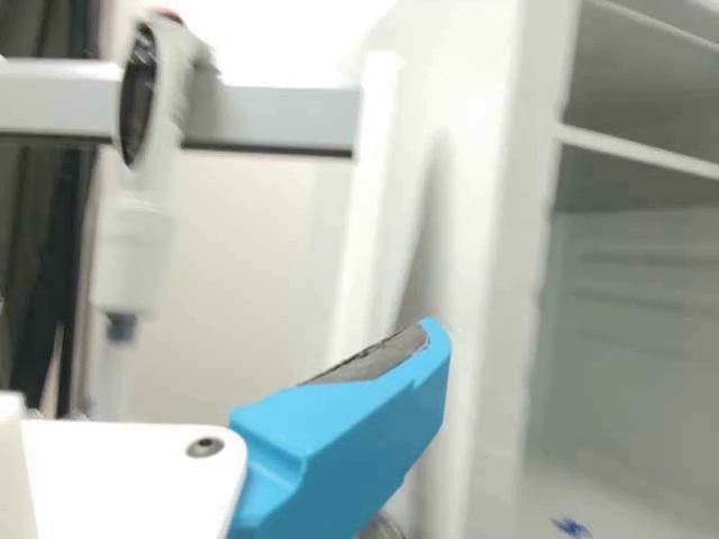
Seen from the camera, the pipette at pixel 140,236 lies at a depth of 25.2 centimetres.
Comparing pixel 589,293 and pixel 433,275, the more distant object is pixel 589,293.
The direct distance between pixel 676,261 and the pipette at pixel 140,236 works out to 46.0 centimetres.
Seen from the camera, pixel 214,27 lies further off than pixel 109,222 by about 88.7 centimetres.
Along the camera's viewing axis, pixel 533,444 is 55.1 centimetres out.
The camera's distance to pixel 676,261 comes out to 46.6 centimetres.
From where the picture was taken, pixel 282,222 is about 109.3 centimetres away.
